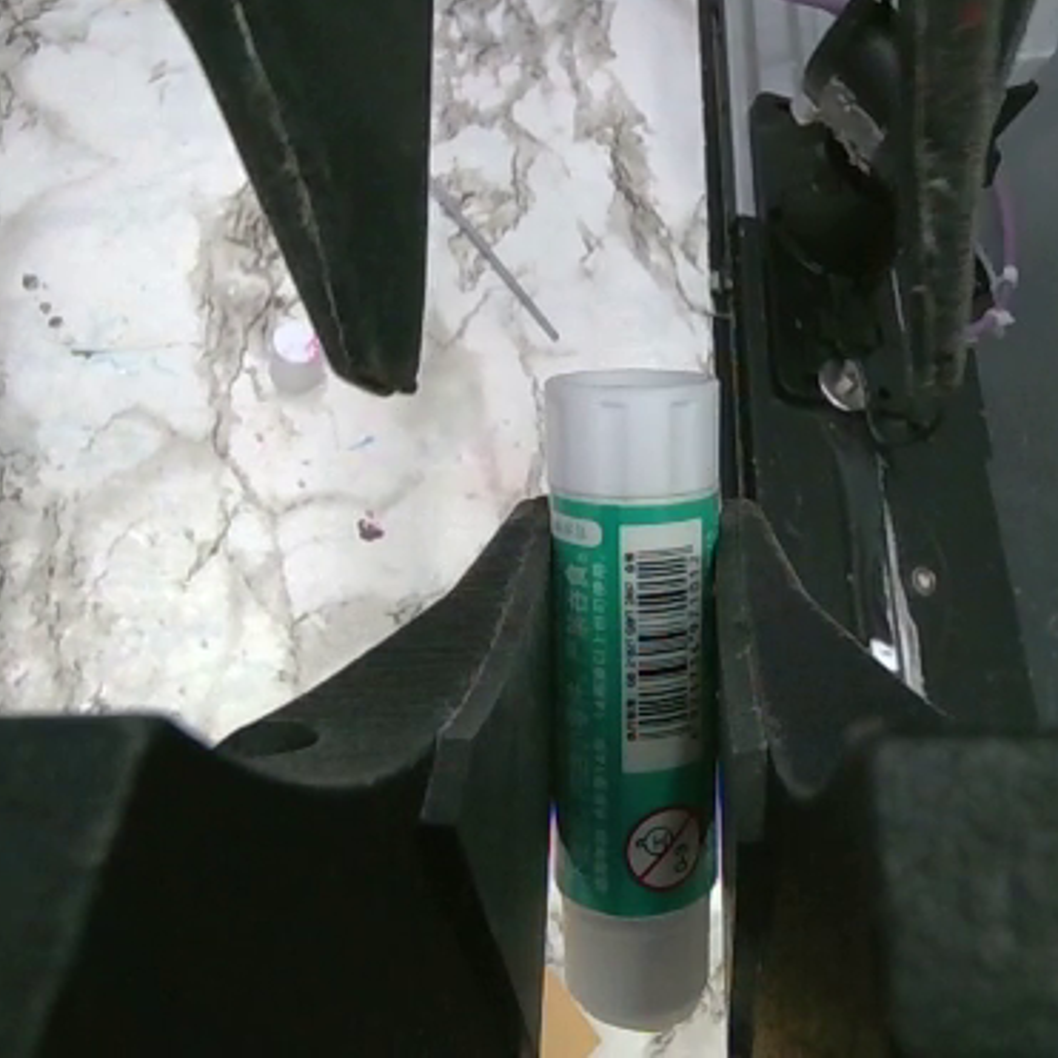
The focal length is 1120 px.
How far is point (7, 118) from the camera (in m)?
0.44
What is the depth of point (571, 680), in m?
0.09
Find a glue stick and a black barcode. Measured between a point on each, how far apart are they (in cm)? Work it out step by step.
Glue stick: pixel (631, 437), depth ≈ 11.9 cm
Black barcode: pixel (663, 617), depth ≈ 10.3 cm
Gap in the image plane ≈ 1.6 cm
Depth gap = 11.9 - 10.3 = 1.6 cm
Distance = sqrt(gap in the image plane^2 + depth gap^2) = sqrt(1.6^2 + 1.6^2) = 2.3 cm
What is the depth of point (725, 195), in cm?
57.3
